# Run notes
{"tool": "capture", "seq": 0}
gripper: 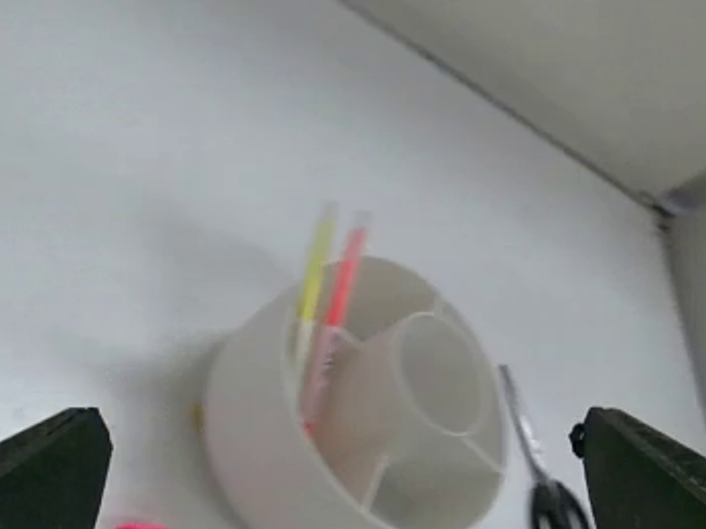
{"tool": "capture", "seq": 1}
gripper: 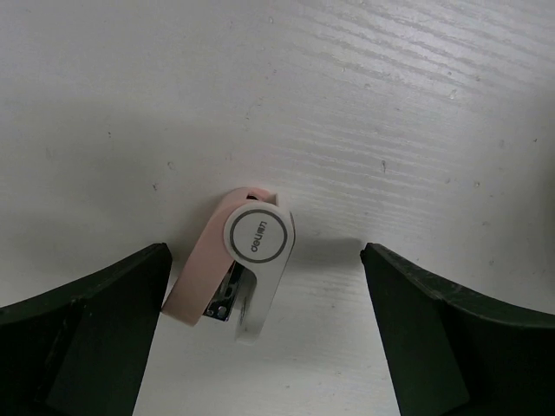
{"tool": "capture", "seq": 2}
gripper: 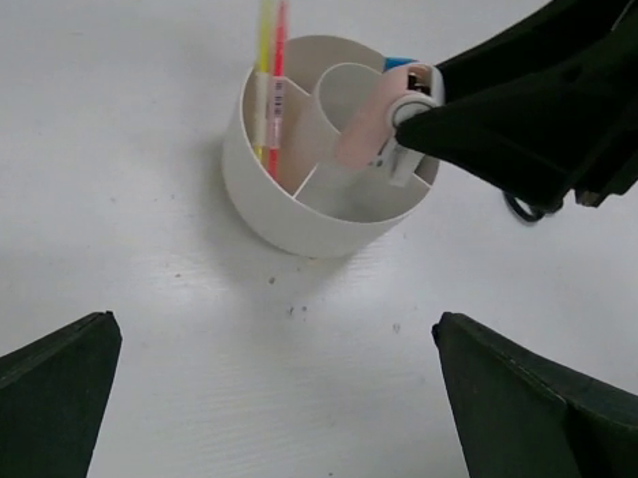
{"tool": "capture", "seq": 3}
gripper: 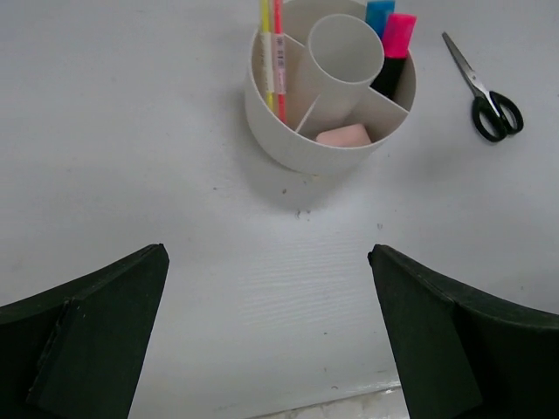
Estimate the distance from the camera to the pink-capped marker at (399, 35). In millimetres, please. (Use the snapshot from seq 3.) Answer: 286 millimetres.
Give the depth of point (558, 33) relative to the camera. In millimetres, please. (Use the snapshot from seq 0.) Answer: 737 millimetres.
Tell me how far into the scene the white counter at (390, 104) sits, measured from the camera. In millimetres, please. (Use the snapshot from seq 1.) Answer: 138 millimetres.
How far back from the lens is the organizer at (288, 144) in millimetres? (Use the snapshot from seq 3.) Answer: 284 millimetres.
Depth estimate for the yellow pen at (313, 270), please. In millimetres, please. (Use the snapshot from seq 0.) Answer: 359 millimetres.
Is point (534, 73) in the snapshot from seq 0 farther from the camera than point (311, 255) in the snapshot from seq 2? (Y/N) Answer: Y.
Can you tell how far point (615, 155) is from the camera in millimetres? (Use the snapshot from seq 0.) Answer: 884 millimetres.
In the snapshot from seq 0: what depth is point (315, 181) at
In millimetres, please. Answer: 559 millimetres.
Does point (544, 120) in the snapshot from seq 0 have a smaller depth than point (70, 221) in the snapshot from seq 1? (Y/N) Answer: N.
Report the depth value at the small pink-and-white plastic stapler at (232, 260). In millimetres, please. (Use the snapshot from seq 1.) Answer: 130 millimetres.
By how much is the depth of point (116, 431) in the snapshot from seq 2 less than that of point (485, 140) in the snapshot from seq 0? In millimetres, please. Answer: 416 millimetres.
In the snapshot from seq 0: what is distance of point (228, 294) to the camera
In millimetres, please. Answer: 462 millimetres.
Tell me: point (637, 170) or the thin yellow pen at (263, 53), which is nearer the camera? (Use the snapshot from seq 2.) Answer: Point (637, 170).
